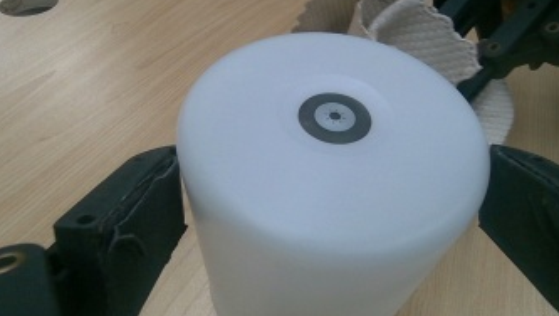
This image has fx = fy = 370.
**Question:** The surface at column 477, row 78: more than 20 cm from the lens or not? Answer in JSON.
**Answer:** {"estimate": false}

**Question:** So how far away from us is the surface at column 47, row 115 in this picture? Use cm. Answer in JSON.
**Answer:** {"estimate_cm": 25.6}

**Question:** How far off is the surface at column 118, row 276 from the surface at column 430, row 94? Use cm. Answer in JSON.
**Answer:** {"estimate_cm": 7.8}

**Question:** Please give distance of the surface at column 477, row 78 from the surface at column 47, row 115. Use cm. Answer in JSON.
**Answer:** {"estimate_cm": 26.8}

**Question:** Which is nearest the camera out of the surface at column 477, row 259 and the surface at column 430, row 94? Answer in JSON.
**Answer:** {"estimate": "surface at column 430, row 94"}

